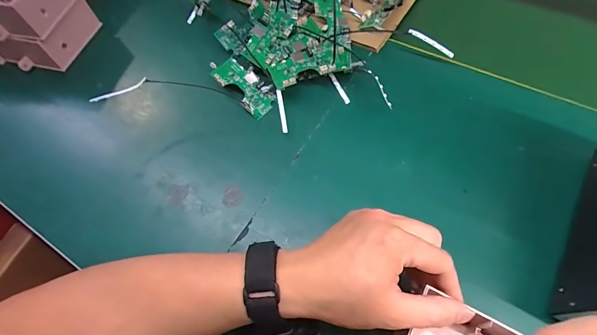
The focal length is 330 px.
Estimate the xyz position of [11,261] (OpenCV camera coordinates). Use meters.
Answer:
(-0.645, 0.211, 0.734)

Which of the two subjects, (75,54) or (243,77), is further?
(75,54)

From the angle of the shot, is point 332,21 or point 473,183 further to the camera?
point 332,21

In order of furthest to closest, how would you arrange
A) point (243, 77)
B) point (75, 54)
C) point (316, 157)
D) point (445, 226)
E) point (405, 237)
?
point (75, 54) > point (243, 77) > point (316, 157) > point (445, 226) > point (405, 237)

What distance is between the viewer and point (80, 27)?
44.5 centimetres

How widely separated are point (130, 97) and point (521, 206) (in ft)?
1.591

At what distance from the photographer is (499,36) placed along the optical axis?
456mm

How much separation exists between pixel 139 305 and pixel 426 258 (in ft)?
0.694

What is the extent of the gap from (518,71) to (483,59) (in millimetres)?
49

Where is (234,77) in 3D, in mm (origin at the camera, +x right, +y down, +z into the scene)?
(-79, -112, 403)

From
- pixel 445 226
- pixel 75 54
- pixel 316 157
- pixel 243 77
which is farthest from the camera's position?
pixel 75 54

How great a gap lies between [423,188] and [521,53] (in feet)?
0.909

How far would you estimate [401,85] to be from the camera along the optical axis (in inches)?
15.50

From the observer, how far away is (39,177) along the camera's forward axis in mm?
423

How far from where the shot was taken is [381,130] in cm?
36.7

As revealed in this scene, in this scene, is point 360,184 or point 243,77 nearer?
point 360,184

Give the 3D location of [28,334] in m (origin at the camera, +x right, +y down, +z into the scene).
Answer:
(-0.197, 0.121, 0.237)

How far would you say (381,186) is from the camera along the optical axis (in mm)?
338

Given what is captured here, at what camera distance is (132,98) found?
0.455 meters

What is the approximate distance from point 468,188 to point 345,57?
0.676 feet

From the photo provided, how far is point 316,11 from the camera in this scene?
44.2cm

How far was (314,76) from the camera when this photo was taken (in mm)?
401

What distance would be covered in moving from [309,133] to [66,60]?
1.150 ft
